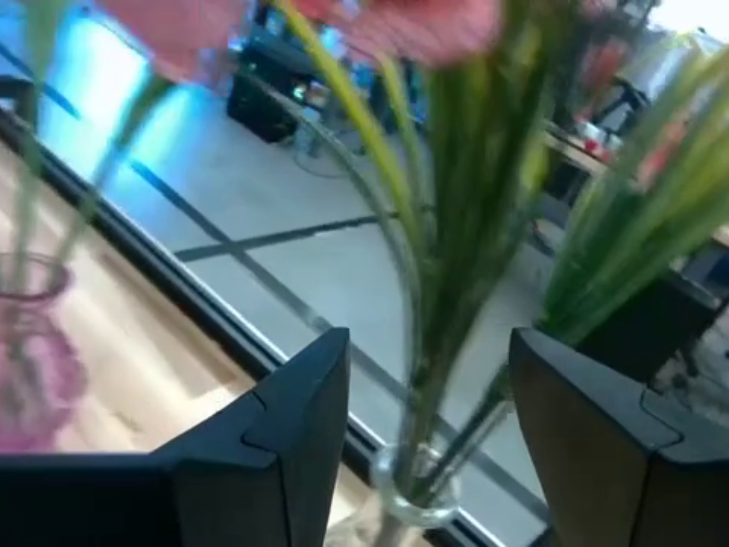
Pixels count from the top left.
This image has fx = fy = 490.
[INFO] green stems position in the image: (435,289)
